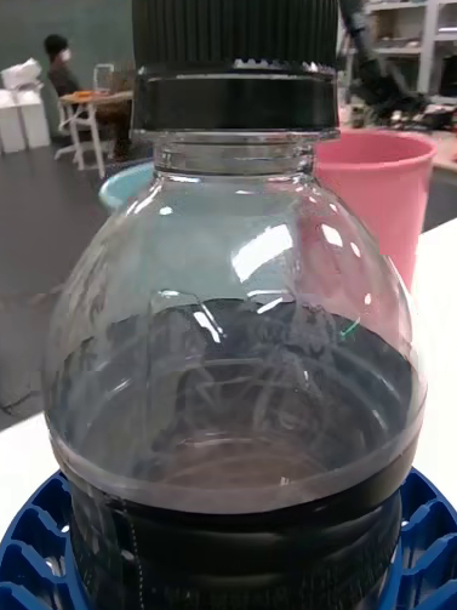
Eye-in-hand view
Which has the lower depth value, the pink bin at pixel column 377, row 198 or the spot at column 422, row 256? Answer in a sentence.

The pink bin at pixel column 377, row 198 is in front.

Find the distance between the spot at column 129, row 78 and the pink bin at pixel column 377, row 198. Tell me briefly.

That's roughly 4.89m.

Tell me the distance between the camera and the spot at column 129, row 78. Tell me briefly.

4.66m.

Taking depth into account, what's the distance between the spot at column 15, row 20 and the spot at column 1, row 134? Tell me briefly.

About 1.41m, straight-line.

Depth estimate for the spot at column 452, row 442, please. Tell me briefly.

About 0.41m.

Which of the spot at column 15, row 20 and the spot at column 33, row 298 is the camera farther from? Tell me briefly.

I'd go with the spot at column 15, row 20.

